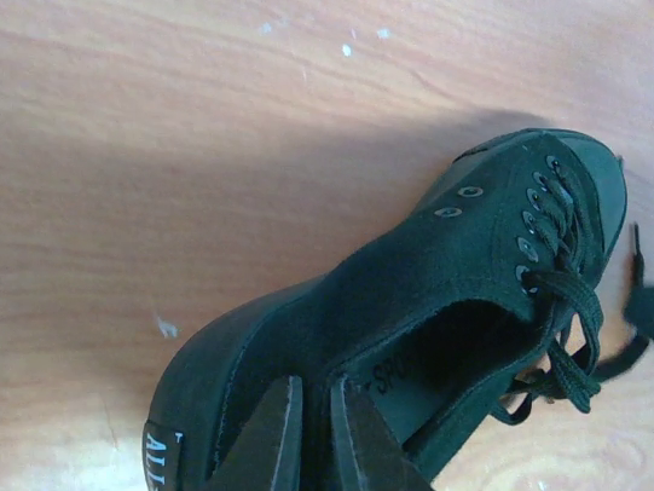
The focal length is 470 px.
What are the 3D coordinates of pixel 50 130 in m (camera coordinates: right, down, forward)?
(-0.087, -0.036, 0.144)

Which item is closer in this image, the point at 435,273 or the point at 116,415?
the point at 435,273

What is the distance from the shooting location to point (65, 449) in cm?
13.8

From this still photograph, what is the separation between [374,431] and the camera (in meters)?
0.069

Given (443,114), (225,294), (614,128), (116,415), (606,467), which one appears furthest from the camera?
(614,128)

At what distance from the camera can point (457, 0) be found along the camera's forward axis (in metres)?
0.245

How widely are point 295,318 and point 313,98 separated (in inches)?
4.51

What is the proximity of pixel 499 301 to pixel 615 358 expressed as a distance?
0.189 m

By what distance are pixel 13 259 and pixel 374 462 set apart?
0.126 m

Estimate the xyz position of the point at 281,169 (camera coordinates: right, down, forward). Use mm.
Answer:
(-18, -29, 183)

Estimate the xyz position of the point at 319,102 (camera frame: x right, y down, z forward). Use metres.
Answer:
(-0.003, -0.060, 0.195)

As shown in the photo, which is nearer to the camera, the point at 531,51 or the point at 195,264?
the point at 195,264

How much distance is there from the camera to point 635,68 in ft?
1.070

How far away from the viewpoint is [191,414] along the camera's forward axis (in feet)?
0.330

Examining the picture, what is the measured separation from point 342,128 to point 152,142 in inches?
3.09

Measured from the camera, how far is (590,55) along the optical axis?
11.84 inches

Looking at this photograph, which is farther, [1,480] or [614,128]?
[614,128]

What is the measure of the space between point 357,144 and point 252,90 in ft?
0.165

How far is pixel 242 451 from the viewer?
0.064m

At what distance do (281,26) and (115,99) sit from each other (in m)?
0.075

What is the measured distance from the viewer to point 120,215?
0.499 ft

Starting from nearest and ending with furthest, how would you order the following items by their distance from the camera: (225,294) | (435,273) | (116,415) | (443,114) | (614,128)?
1. (435,273)
2. (116,415)
3. (225,294)
4. (443,114)
5. (614,128)

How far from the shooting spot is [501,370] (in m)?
0.143
